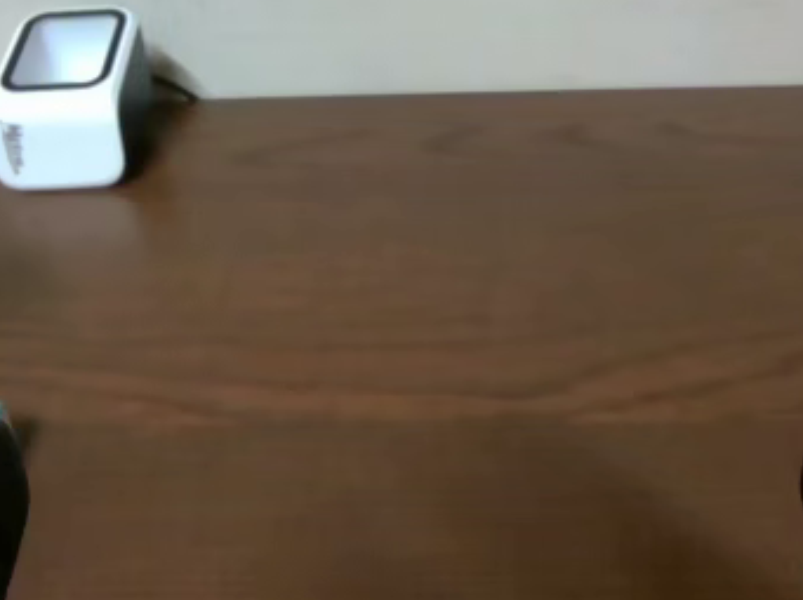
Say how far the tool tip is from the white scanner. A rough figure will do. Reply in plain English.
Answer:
0.44 metres from the fingertips.
